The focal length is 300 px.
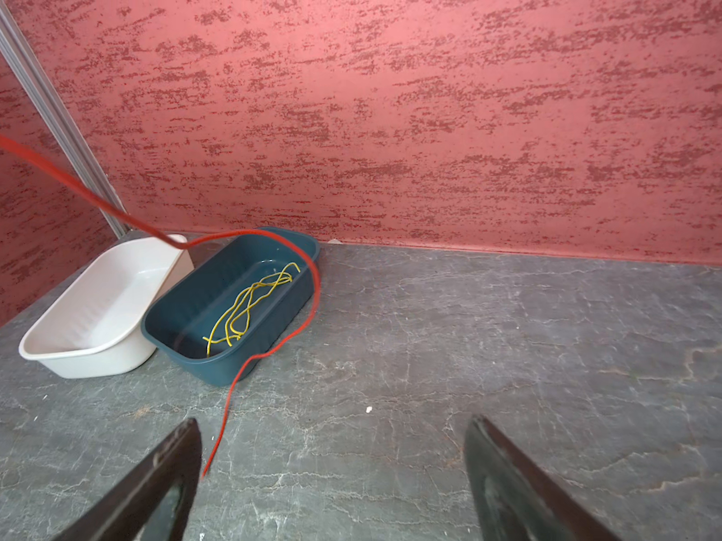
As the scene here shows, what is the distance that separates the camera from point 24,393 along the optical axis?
369 mm

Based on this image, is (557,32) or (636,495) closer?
(636,495)

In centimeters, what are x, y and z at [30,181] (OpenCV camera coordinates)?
(-66.3, -16.8, 53.5)

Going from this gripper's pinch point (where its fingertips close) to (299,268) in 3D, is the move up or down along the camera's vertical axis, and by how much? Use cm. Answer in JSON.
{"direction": "up", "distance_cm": 5.1}

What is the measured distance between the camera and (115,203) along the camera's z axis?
26.65 inches

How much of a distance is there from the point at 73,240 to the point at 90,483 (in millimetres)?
565

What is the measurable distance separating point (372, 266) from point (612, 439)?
1.075 feet

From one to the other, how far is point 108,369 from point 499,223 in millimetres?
592

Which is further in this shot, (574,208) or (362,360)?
(574,208)

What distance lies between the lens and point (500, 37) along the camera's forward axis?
36.3 cm

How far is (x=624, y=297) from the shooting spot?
42.2 centimetres

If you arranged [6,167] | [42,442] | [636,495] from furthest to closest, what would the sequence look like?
[6,167] > [42,442] > [636,495]

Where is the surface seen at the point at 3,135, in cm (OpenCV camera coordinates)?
(-66.5, -23.6, 49.0)

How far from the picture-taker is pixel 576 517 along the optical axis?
0.065 metres

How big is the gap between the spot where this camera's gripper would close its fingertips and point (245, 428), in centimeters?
28.1

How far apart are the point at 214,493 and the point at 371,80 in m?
0.486

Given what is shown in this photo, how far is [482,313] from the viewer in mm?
421

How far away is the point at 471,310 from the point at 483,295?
0.111 feet

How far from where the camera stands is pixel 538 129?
414mm

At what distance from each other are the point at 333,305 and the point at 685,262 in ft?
1.639

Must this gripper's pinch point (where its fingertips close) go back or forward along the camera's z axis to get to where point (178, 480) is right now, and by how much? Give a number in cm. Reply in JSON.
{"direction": "back", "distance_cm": 1.7}

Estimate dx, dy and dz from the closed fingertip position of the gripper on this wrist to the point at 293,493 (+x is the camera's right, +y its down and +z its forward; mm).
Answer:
(-52, 143, 184)

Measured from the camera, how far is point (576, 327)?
0.395 meters

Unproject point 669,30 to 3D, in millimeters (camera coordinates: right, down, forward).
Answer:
(310, -229, 340)

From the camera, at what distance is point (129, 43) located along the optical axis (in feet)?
1.476

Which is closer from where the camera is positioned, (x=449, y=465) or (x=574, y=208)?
(x=449, y=465)

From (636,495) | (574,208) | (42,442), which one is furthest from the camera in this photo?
(574,208)
